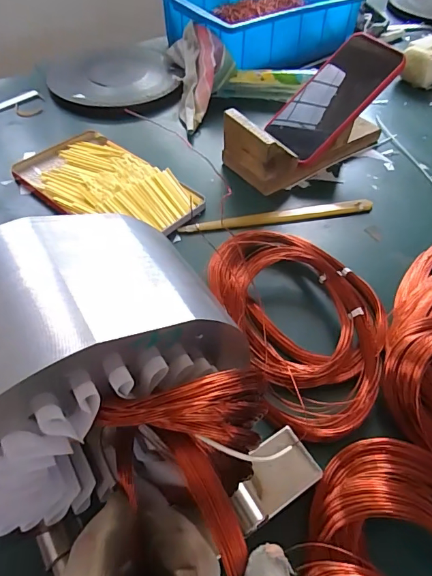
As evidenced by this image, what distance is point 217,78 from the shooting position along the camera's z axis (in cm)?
58.8

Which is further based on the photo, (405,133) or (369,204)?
(405,133)

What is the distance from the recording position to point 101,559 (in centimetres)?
19.4

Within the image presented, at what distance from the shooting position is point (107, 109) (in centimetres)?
57.1

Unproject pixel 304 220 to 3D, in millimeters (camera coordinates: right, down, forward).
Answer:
(97, -74, 453)

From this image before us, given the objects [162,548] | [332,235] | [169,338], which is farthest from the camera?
[332,235]

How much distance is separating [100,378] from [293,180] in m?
0.382

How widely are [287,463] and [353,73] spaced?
444 mm

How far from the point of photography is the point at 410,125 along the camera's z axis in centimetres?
57.7

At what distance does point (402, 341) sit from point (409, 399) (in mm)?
46

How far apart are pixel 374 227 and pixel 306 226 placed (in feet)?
0.239

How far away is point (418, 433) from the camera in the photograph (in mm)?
309

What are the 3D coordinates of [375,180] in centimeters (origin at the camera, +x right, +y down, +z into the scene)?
(19.3, -13.1, 49.7)

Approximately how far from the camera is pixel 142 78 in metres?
0.617

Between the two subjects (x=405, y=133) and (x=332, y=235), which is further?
(x=405, y=133)

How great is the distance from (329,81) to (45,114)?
37.8cm

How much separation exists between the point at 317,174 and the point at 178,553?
420 millimetres

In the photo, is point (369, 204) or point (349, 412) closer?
point (349, 412)

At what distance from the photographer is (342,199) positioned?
18.80 inches

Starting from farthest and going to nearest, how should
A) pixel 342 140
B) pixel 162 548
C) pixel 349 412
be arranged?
pixel 342 140 > pixel 349 412 > pixel 162 548

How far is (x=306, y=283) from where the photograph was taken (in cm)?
39.9

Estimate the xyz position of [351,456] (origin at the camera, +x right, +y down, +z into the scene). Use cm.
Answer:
(9.2, 11.3, 28.6)

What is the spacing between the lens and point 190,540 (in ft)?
0.660
